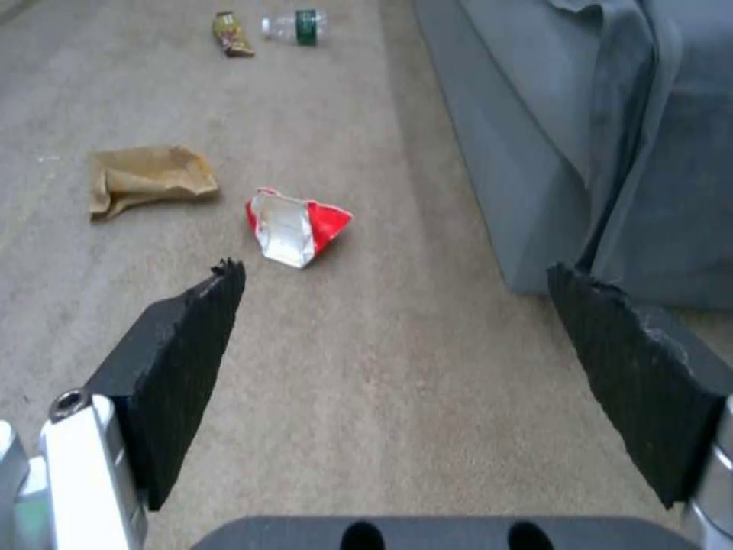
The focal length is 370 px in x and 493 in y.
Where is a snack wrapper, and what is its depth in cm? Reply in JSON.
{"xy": [294, 230], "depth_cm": 52.0}
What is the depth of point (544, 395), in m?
0.454
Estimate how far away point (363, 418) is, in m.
0.413
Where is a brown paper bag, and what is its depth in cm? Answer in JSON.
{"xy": [143, 174], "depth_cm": 55.1}
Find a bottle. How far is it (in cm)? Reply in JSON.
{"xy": [304, 27], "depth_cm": 97.2}
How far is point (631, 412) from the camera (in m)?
0.091
